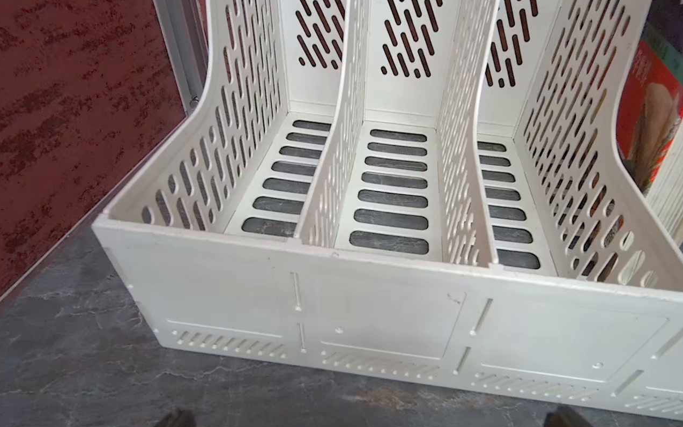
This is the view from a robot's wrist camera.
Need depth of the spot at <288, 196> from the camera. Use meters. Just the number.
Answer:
0.30
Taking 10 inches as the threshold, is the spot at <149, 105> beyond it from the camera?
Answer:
Yes
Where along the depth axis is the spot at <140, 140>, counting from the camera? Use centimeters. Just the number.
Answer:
41
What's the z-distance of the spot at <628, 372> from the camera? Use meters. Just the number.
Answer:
0.16
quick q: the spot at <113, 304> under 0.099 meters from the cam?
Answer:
No
